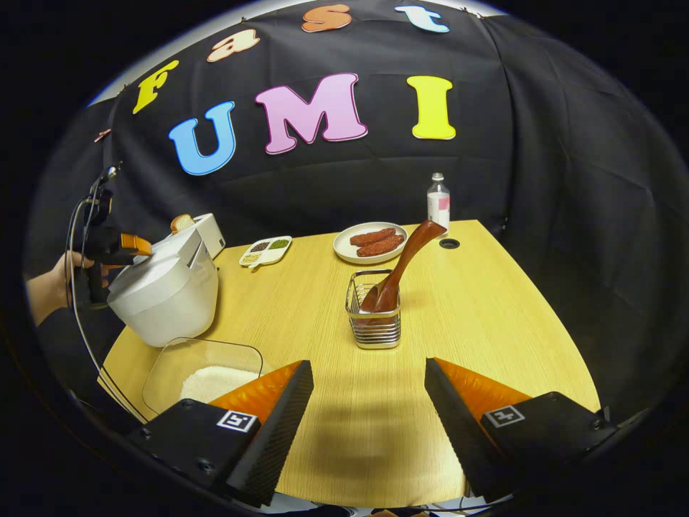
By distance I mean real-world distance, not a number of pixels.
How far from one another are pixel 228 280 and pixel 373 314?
0.479 metres

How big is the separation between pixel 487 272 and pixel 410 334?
9.32 inches

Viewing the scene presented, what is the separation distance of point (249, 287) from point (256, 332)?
177 mm

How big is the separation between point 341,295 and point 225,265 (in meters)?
0.444

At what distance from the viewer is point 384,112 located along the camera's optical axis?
60.0 cm

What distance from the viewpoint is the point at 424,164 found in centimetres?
69.4

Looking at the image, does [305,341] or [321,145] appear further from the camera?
[321,145]

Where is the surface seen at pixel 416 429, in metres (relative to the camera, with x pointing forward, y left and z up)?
(0.191, -0.079, -0.233)

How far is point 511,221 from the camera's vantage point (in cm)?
74.9

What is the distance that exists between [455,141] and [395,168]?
25.1cm

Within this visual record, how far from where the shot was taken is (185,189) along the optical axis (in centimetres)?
72.1

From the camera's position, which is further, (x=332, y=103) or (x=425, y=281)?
(x=332, y=103)

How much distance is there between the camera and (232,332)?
40.8cm

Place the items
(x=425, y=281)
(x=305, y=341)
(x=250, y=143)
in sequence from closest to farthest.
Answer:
(x=305, y=341) < (x=425, y=281) < (x=250, y=143)

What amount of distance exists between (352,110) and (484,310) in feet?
2.414

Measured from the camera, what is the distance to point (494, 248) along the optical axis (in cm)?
48.3

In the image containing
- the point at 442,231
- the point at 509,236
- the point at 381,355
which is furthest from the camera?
the point at 509,236

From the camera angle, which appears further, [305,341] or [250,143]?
[250,143]

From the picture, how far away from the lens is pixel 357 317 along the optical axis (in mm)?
286

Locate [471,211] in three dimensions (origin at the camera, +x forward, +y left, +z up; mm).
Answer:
(783, -491, 213)

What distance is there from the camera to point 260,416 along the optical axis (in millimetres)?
73

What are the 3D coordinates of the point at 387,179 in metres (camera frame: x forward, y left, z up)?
(0.733, -0.140, 0.307)

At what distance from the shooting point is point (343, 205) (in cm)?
79.0
